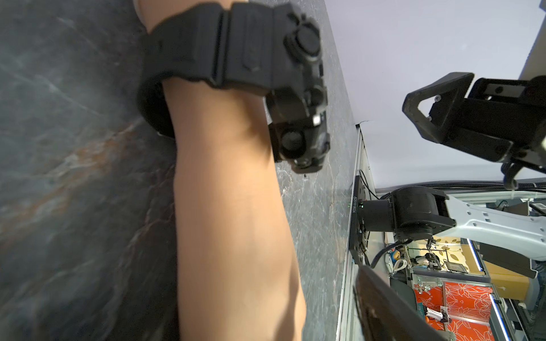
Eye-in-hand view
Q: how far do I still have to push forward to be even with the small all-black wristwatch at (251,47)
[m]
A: I'd say 0.009 metres.
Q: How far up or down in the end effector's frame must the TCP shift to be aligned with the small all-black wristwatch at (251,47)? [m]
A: It's 0.093 metres up in the gripper's frame.
